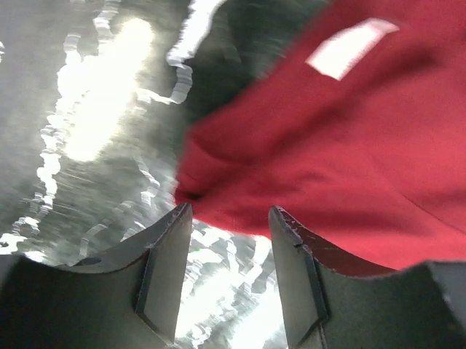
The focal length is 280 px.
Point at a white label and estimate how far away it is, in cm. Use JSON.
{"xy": [340, 52], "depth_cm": 14.1}
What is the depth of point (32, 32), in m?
0.127
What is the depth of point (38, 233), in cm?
17.9
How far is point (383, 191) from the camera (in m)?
0.183
